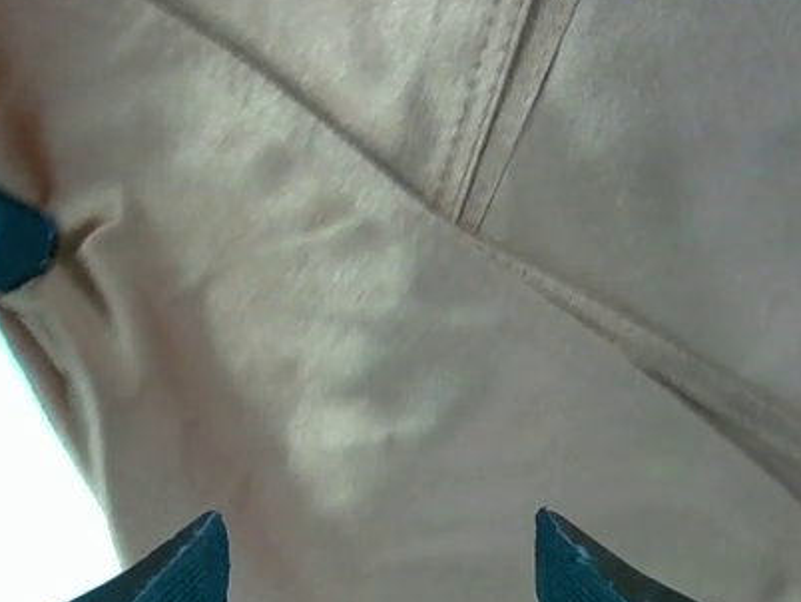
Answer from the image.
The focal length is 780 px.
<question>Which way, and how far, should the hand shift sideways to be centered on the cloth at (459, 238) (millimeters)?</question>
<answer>18 millimeters right</answer>
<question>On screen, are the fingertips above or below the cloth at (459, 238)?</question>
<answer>below</answer>
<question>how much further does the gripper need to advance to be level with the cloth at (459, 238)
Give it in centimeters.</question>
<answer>5.6 centimeters</answer>
